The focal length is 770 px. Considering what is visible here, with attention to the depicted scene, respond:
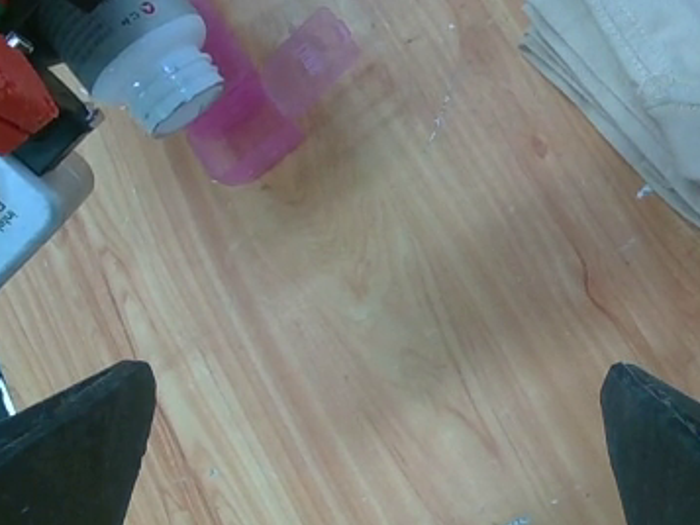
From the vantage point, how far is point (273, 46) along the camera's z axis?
34.0cm

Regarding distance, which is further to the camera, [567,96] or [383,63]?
[383,63]

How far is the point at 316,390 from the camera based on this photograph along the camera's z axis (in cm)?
31.0

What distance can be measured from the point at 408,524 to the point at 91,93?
20.0 cm

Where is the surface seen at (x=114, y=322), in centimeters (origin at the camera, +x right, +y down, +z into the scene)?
(-10.4, 2.7, 34.8)

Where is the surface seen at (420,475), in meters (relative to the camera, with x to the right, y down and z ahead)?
(0.027, 0.082, 0.290)

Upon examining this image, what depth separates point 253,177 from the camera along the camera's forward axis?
330 mm

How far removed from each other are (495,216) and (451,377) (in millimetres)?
64

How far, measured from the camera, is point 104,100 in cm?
28.8

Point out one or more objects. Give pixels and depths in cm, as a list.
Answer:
- container (248, 130): 33.3 cm
- bottle (159, 46): 27.7 cm

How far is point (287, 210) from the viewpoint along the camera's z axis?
0.326 metres

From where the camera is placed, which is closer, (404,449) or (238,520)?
(404,449)

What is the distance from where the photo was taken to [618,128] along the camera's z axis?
0.266m

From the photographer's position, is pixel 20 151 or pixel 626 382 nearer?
pixel 626 382

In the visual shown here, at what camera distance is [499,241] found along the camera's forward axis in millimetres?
292

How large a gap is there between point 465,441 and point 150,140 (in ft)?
0.641

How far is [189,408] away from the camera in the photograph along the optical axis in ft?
1.079

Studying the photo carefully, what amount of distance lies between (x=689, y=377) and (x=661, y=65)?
10.9 cm
